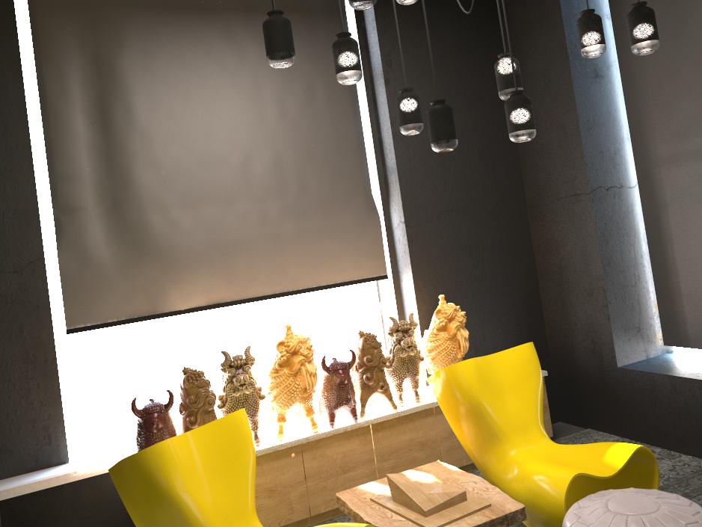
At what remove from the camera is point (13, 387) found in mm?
3885

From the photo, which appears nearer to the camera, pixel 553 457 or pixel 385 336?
pixel 553 457

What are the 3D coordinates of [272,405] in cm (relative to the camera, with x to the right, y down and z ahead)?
(-46, 83, 397)

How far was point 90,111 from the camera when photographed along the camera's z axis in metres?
4.09

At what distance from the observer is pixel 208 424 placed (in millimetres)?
3131

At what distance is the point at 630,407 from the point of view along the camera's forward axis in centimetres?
454

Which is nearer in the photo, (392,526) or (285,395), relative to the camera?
(392,526)

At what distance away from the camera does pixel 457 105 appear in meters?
4.93

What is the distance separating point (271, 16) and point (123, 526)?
3131 mm

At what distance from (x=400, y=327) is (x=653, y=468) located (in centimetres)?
158

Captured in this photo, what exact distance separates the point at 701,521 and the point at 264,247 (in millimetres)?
2918

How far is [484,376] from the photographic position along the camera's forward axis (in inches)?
144

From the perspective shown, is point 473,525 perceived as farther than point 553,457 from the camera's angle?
No

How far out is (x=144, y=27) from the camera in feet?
13.8

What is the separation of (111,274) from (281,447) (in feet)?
4.82

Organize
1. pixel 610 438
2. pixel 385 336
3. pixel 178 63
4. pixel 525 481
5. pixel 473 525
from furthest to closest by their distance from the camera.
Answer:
pixel 385 336 → pixel 610 438 → pixel 178 63 → pixel 525 481 → pixel 473 525

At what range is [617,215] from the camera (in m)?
4.63

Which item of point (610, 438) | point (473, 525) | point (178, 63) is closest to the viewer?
point (473, 525)

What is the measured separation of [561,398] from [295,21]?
347 cm

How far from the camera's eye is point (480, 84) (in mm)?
5021

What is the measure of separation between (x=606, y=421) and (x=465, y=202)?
184 cm

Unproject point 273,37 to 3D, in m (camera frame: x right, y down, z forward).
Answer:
(-0.32, -0.94, 2.68)

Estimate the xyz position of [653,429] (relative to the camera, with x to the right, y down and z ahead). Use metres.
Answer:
(1.97, 1.08, 4.40)
